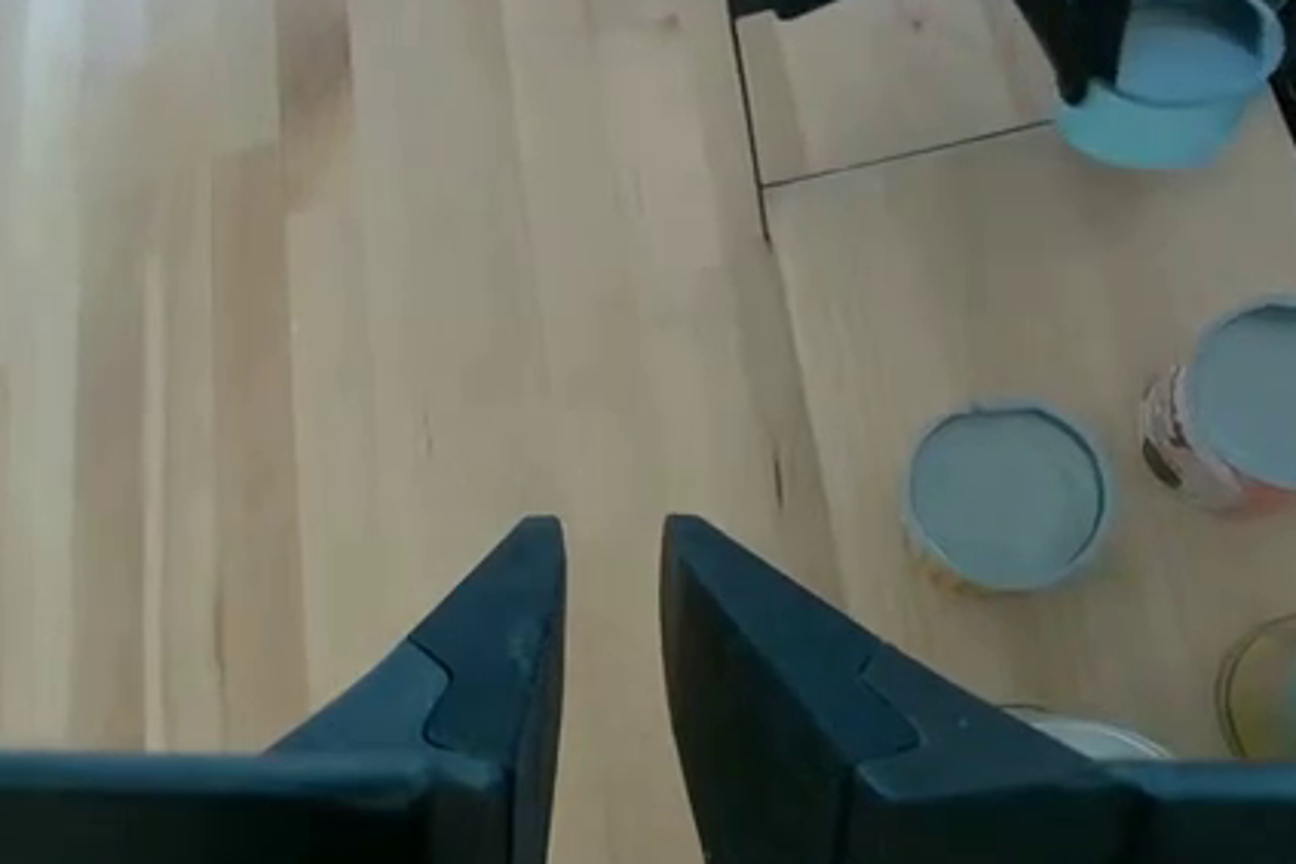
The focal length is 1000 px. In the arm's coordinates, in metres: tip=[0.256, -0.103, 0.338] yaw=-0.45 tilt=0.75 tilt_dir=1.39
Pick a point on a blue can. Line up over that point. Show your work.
Blue can: at (1165, 78)
Going straight down, the gripper lands at: (741, 710)
Error right in the picture ~ 0.169 m
Error up in the picture ~ 0.202 m
Picture right, in the arm's axes = (cos(yaw), sin(yaw)) = (cos(-0.45), sin(-0.45)) = (0.900, -0.435)
Picture up, in the arm's axes = (-sin(yaw), cos(yaw)) = (0.435, 0.900)
Move = error right * picture right + error up * picture up = 0.169 * (0.900, -0.435) + 0.202 * (0.435, 0.900) = (0.240, 0.108) m
Goal = tip + move = (0.256, -0.103) + (0.240, 0.108) = (0.496, 0.005) m
Length of the move = sqrt(0.240**2 + 0.108**2) = 0.263 m
Lined up before moving (within 0.02 m)? 0.263 >= 0.02, so no
